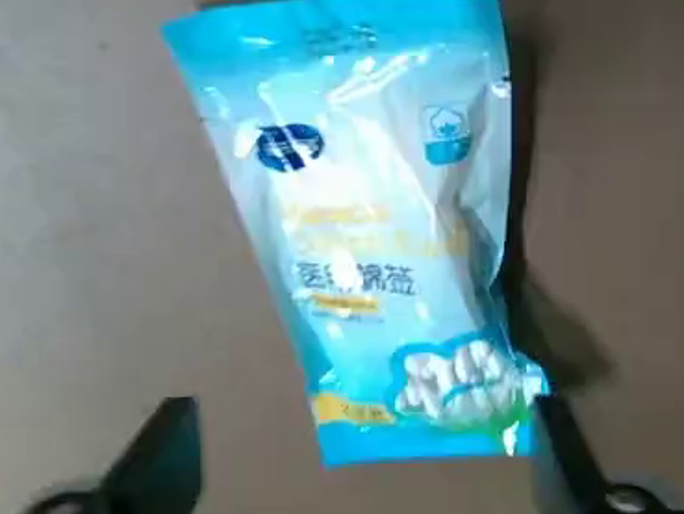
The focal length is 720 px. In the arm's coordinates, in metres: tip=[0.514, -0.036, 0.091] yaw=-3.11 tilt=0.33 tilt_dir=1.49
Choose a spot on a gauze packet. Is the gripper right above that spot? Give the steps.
Gauze packet: at (356, 104)
Where the gripper would land: (391, 239)
Offset right in the picture ≈ -0.010 m
Offset up in the picture ≈ 0.042 m
Picture right, in the arm's axes = (cos(yaw), sin(yaw)) = (cos(-3.11), sin(-3.11)) = (-1.000, -0.032)
Picture up, in the arm's axes = (-sin(yaw), cos(yaw)) = (0.032, -1.000)
Move = offset right · picture right + offset up · picture up = -0.010 · (-1.000, -0.032) + 0.042 · (0.032, -1.000) = (0.011, -0.042) m
New position = tip + move = (0.514, -0.036) + (0.011, -0.042) = (0.525, -0.078) m
Length of the move = √(0.011² + (-0.042)²) = 0.043 m
Lined up (within 0.02 m)? 0.043 ≥ 0.02, so no
